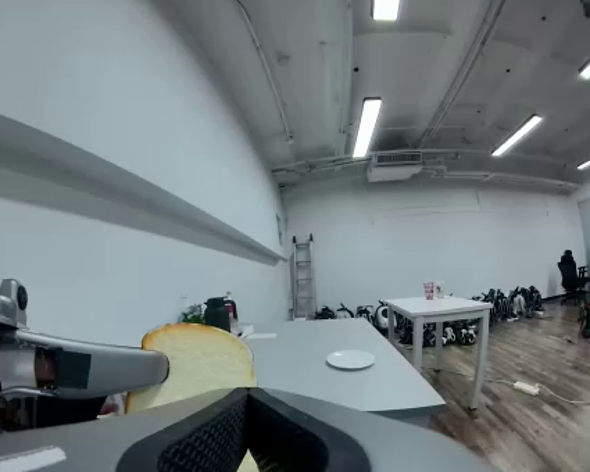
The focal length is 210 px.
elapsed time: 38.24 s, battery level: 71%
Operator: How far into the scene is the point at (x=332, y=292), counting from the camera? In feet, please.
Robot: 12.7
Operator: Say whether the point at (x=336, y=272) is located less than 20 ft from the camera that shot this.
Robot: Yes.
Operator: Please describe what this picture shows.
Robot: A gripper is beside a slice of bread at a table in a large room, with a second table, a ladder and a cluster of black and white items along the far wall.
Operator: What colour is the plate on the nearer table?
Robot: The plate is white.
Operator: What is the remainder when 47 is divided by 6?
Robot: The remainder is 5.
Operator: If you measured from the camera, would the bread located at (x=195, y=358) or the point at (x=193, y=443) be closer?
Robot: point at (x=193, y=443)
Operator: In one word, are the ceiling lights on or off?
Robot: On
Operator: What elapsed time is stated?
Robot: The stated elapsed time is 38.24 s.
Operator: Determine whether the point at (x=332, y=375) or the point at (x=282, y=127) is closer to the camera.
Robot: point at (x=332, y=375)
